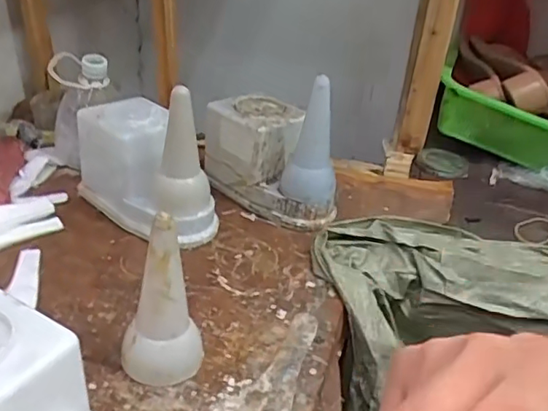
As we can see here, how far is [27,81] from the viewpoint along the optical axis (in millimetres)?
995

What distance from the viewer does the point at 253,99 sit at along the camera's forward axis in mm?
775

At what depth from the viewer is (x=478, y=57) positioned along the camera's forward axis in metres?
0.97

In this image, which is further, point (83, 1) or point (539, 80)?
point (83, 1)

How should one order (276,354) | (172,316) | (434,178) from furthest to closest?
(434,178)
(276,354)
(172,316)

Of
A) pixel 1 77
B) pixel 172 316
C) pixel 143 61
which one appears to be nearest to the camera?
pixel 172 316

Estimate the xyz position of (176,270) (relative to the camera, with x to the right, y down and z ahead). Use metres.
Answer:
(-0.079, 0.053, 0.463)

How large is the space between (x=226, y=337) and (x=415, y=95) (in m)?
0.53

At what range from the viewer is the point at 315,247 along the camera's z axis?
65.7 centimetres

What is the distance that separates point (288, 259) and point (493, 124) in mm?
419

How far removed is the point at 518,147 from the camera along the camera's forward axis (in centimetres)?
88.7

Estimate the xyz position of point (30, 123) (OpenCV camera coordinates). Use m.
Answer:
(-0.387, -0.130, 0.909)

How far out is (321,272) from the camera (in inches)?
24.90

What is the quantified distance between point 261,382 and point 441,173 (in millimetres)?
507

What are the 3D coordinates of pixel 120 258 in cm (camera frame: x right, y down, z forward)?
(-17.3, 5.9, 64.4)

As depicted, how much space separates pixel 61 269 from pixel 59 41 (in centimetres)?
65.1

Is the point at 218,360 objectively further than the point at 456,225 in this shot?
No

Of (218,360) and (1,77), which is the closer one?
(218,360)

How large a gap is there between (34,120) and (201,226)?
16.38 inches

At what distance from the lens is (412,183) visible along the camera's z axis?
2.757ft

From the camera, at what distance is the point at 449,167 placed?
0.90 m

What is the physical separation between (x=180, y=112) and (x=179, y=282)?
23.6cm

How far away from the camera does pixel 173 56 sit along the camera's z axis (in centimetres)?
85.7
